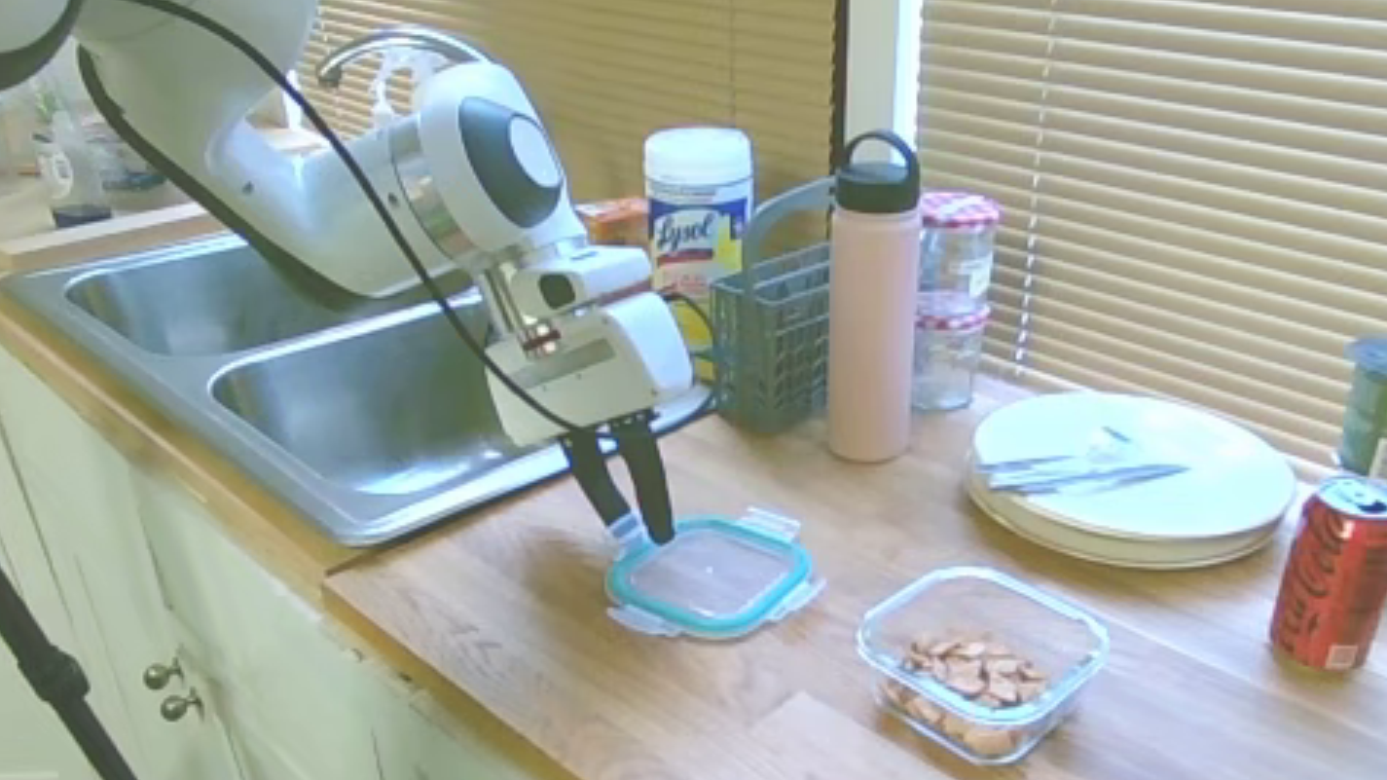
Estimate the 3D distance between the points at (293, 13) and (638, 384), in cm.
31.8
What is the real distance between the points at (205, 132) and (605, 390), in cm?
30.2
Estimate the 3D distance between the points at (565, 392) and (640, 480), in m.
0.085
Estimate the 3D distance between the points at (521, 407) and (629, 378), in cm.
14.2
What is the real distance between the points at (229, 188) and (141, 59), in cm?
13.5
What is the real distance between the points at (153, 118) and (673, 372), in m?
0.330
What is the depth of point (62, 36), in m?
0.355
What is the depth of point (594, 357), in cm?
78.6
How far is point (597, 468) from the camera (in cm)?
85.4
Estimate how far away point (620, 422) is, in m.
0.802
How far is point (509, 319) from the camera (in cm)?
78.6
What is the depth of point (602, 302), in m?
0.749
